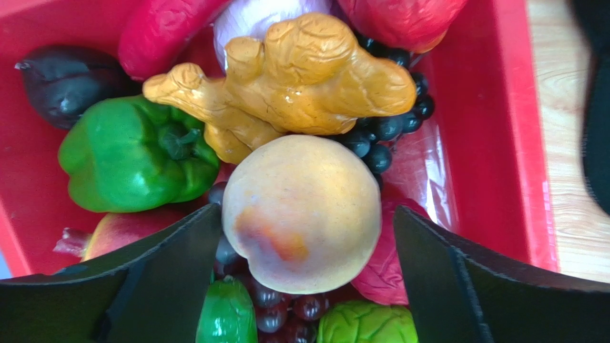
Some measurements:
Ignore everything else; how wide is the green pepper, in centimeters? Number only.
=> 8.6
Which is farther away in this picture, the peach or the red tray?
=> red tray
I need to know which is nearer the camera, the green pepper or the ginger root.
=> ginger root
